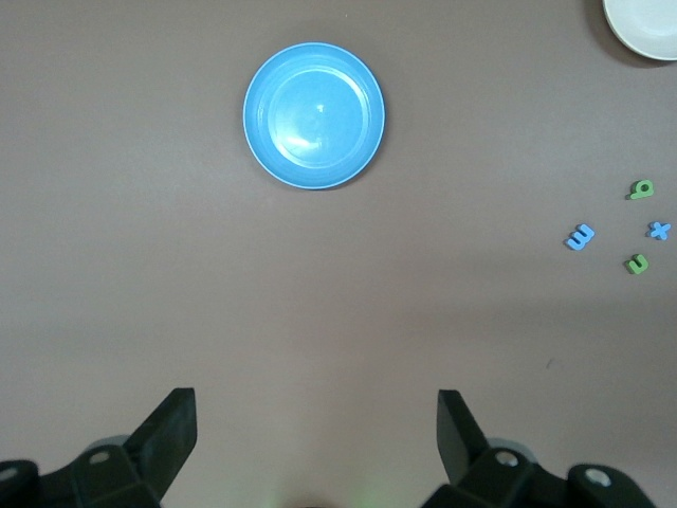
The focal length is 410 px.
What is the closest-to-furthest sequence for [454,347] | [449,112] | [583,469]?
[583,469], [449,112], [454,347]

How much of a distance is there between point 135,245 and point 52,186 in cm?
15.3

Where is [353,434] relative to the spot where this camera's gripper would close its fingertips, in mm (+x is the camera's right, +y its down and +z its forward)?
(30, 221, 495)

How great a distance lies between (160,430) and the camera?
0.398 ft

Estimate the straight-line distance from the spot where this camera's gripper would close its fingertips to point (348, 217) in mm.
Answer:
467

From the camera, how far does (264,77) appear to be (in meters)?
0.57

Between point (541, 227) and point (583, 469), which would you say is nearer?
point (583, 469)

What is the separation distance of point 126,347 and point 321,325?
315mm

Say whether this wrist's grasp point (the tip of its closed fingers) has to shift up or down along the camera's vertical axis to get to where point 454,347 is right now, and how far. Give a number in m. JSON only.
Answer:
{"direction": "down", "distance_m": 0.076}

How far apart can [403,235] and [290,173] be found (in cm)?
19.0

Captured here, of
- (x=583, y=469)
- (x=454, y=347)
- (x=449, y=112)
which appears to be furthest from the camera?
(x=454, y=347)

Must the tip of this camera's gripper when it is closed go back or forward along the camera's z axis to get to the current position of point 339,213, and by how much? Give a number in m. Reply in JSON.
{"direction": "forward", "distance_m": 0.450}

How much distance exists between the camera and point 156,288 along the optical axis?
2.091 feet

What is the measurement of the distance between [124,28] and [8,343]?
0.53 metres

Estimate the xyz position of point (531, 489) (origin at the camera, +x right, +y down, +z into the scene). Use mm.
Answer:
(45, 55, 97)

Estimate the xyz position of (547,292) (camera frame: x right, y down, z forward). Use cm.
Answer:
(31.3, 5.2, 62.0)

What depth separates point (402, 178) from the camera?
604 millimetres

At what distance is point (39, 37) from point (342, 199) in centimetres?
49.8

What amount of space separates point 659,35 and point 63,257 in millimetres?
925

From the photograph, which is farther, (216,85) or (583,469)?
(216,85)

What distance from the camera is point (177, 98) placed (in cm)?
59.8

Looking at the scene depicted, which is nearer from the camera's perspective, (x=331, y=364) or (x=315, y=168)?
(x=315, y=168)

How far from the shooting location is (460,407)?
0.13 meters

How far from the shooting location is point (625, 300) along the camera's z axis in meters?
0.62

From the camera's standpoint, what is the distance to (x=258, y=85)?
57.4 cm

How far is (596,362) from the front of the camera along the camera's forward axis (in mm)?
633

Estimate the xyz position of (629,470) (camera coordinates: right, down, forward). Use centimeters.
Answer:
(46.3, 34.0, 65.4)
